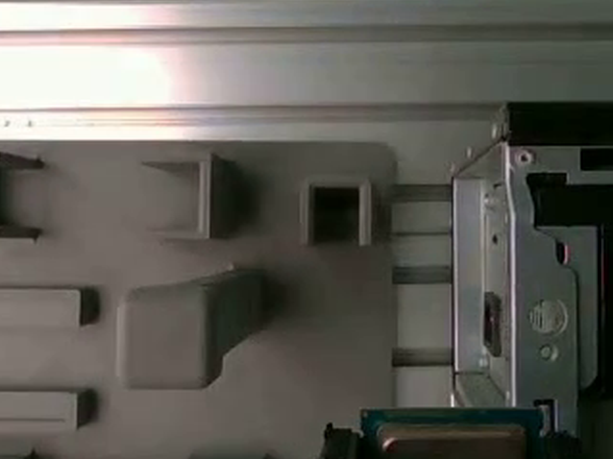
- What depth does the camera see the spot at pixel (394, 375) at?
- Roughly 37.1cm.
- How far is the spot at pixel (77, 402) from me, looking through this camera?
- Roughly 37.0cm.
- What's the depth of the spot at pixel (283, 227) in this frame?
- Roughly 37.1cm.
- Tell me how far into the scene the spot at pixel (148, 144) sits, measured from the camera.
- Roughly 37.8cm.
